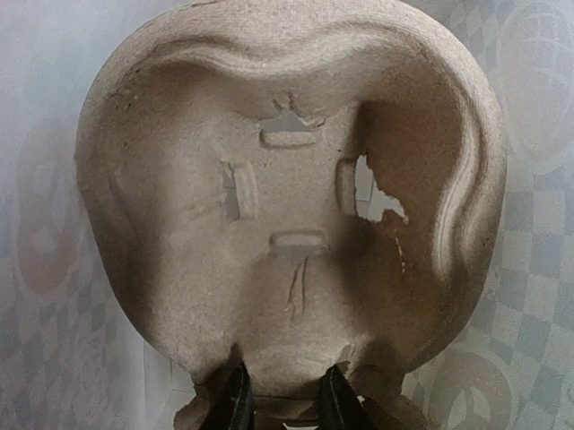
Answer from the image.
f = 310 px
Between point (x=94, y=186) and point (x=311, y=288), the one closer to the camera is point (x=94, y=186).
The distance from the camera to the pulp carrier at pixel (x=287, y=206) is 0.097 m.
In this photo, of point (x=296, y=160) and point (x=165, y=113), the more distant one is point (x=296, y=160).
